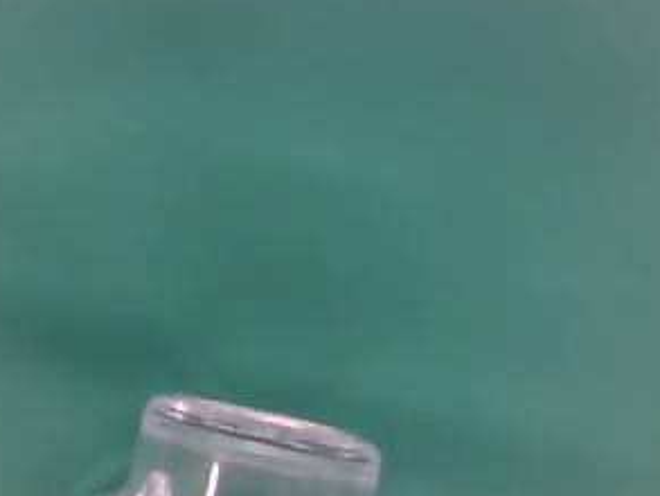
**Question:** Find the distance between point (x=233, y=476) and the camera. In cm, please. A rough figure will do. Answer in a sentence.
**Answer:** The camera sees point (x=233, y=476) at a depth of 33 cm.

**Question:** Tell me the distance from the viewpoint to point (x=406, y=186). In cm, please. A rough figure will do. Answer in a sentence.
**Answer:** The distance from the camera to point (x=406, y=186) is 33 cm.

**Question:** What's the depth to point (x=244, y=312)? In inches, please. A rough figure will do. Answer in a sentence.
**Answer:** The estimated depth of point (x=244, y=312) from the camera is 13 in.

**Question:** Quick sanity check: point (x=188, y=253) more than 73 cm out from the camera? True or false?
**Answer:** false

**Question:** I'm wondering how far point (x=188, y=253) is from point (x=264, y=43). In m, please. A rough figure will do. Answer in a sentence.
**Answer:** The actual distance between point (x=264, y=43) and point (x=188, y=253) is close to 0.07 m.

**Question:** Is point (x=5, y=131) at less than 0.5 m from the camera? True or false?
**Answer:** true

